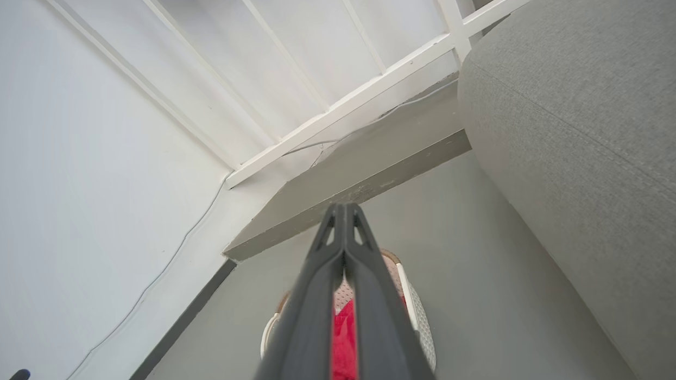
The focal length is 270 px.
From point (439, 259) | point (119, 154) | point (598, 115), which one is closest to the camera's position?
point (598, 115)

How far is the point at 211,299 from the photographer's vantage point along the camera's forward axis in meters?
0.985

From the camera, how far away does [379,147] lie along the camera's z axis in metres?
0.854

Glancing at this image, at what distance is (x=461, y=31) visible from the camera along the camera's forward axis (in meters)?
0.662

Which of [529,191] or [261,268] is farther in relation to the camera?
[261,268]

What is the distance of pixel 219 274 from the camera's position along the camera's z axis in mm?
1011

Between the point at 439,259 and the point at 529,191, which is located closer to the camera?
the point at 529,191

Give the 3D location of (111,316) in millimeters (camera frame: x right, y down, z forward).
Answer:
(-728, 409, 818)

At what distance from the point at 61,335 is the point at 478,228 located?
1.183 metres

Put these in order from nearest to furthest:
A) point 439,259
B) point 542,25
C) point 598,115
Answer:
point 598,115, point 542,25, point 439,259

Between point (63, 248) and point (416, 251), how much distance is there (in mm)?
970

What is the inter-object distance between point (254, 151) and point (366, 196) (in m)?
0.477

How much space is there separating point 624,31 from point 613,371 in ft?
1.271

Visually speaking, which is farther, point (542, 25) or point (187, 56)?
point (187, 56)

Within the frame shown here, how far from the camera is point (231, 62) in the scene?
0.913 metres

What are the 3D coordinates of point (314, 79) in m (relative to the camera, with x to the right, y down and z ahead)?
(-0.084, -0.407, 0.970)

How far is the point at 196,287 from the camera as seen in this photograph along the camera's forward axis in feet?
3.193

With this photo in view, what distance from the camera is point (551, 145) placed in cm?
24.4

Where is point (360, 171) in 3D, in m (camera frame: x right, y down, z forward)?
(0.071, -0.058, 0.828)

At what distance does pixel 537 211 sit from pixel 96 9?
1.095 m

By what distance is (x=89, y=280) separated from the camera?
0.767 metres

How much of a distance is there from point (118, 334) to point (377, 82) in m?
1.147

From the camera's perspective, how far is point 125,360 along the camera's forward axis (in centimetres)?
86.0
